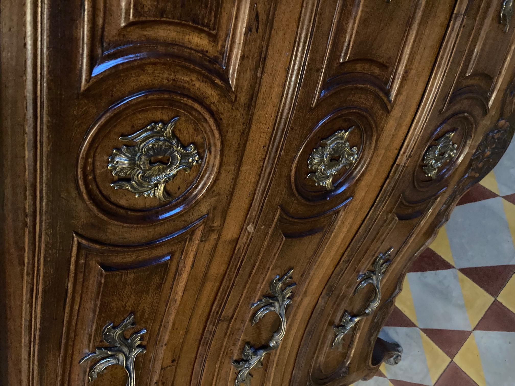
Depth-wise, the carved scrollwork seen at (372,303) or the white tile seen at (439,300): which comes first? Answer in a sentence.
When the carved scrollwork seen at (372,303) and the white tile seen at (439,300) are compared by distance to the camera, the closer is the carved scrollwork.
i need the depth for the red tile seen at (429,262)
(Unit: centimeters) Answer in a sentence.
Measured from the camera, the red tile seen at (429,262) is 111 centimeters away.
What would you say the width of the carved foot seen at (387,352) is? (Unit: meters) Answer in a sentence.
The real-world width of the carved foot seen at (387,352) is close to 0.06 meters.
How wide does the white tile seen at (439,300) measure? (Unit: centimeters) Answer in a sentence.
The width across the white tile seen at (439,300) works out to 14 centimeters.
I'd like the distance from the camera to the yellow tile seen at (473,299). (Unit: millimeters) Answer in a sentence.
The camera is separated from the yellow tile seen at (473,299) by 1063 millimeters.
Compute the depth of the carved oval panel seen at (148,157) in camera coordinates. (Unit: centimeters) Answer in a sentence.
Relative to the camera, the carved oval panel seen at (148,157) sits at a depth of 56 centimeters.
